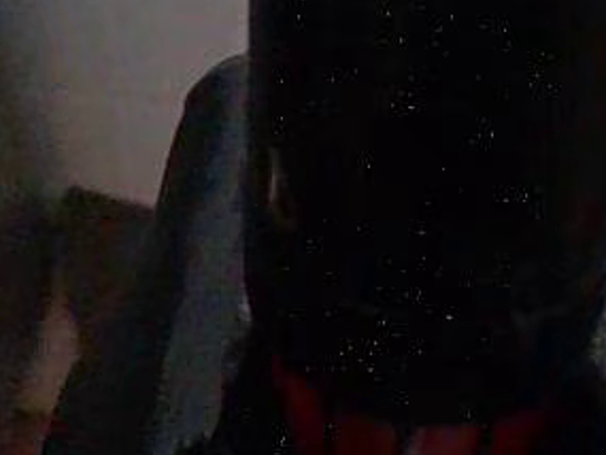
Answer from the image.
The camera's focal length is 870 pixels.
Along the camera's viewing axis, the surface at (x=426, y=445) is 0.062 metres out.
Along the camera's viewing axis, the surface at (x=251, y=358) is 0.063 metres out.
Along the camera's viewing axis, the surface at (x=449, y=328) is 0.057 metres out.
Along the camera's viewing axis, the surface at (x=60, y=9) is 0.812 metres out.
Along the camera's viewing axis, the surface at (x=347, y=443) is 0.064 metres out.
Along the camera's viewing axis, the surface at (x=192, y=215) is 0.070 metres out.
